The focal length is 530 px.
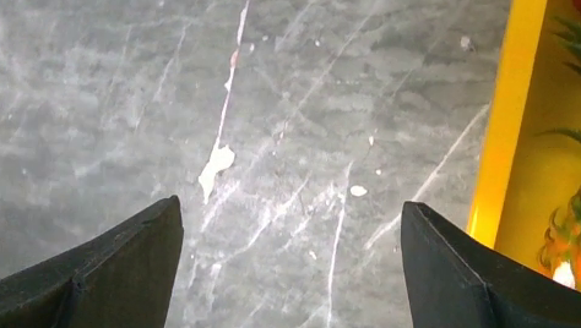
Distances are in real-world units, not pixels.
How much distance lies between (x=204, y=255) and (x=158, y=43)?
12.7 cm

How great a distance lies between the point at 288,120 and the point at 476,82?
10.0 centimetres

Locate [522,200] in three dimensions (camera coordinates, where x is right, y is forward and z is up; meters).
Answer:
(0.114, 0.257, -0.018)

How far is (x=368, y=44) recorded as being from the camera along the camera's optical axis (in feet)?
0.89

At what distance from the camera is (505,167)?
0.21 metres

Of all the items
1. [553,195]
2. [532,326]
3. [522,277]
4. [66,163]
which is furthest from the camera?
[66,163]

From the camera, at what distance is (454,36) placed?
0.854ft

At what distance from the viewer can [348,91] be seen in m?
0.28

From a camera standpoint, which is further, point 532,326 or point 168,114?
point 168,114

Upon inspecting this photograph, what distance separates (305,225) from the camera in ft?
0.99

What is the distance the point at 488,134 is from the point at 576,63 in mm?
74

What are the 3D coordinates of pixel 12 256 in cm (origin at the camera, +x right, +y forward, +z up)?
(-18.4, 36.2, -6.1)

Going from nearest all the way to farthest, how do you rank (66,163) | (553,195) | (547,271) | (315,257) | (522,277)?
(522,277), (547,271), (553,195), (315,257), (66,163)

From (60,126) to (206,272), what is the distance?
0.13 m

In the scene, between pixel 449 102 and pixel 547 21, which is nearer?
pixel 547 21

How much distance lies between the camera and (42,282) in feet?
0.29

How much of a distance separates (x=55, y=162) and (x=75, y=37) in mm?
79

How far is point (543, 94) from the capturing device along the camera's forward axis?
24.4 cm

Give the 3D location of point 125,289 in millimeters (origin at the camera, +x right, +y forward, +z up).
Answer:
(-32, 107, -25)

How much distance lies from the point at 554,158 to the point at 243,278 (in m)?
0.18

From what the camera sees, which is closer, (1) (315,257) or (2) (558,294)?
(2) (558,294)

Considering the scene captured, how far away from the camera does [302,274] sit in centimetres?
30.8

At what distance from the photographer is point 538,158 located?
25.0 cm
